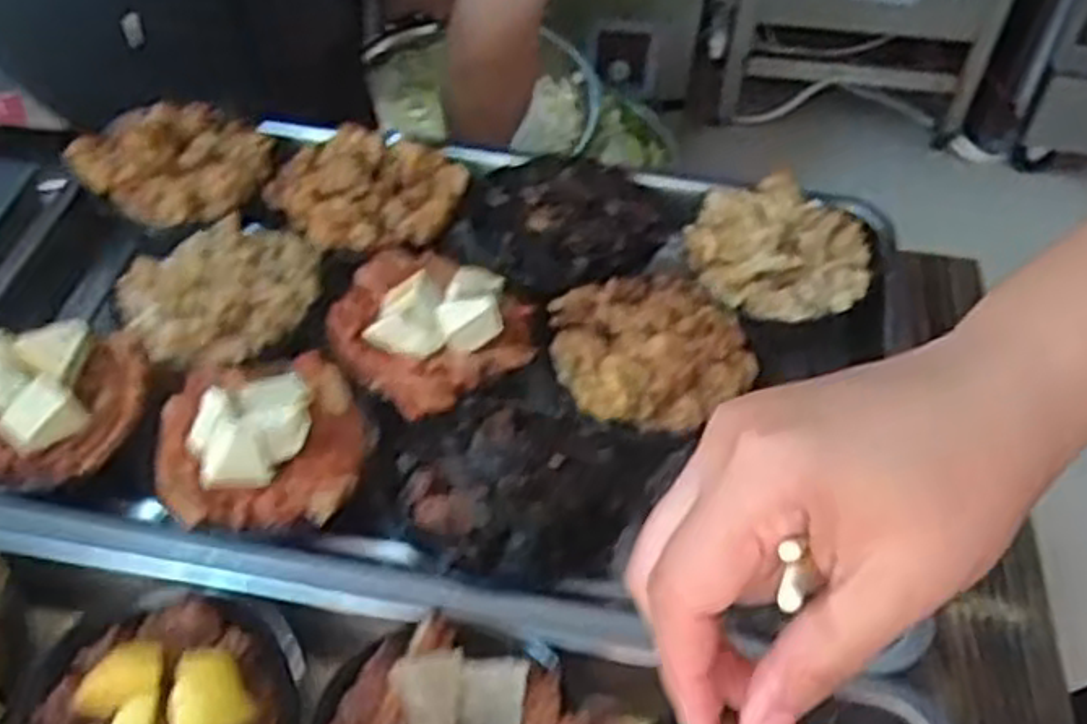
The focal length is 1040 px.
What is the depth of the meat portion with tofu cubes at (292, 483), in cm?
58.9
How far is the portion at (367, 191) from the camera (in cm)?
73.3
